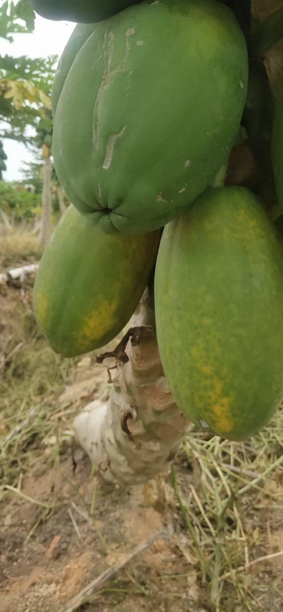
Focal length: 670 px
Measured from the camera, the papaya tree trunk located at column 134, row 413 sits behind the green papaya located at column 90, row 284 by 37.1 centimetres.
The spot at column 218, row 488 appears at a camera distance of 171.5 centimetres.
The spot at column 165, row 66 and the spot at column 93, row 319 differ in depth, and the closer of them is the spot at column 165, row 66.
Looking through the camera, the spot at column 274, row 38 is about 73.8 centimetres away.
